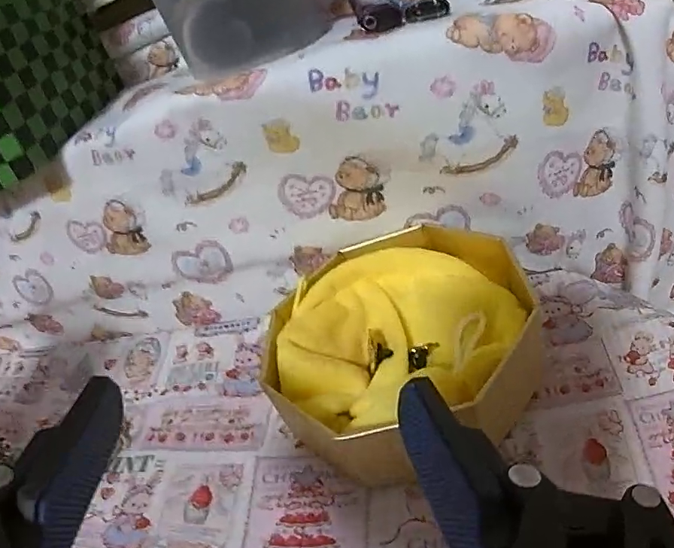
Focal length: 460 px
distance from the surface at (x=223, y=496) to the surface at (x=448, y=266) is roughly 0.152 meters
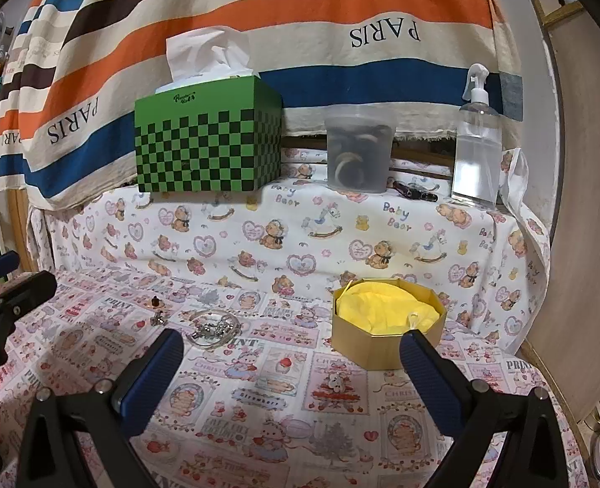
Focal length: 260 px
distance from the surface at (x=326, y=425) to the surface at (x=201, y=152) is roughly 0.296 meters
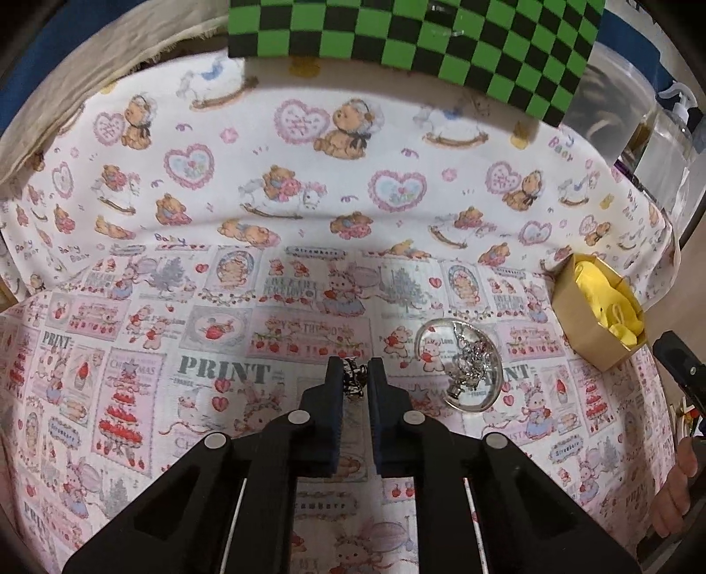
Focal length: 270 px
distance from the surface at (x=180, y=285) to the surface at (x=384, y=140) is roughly 0.163 meters
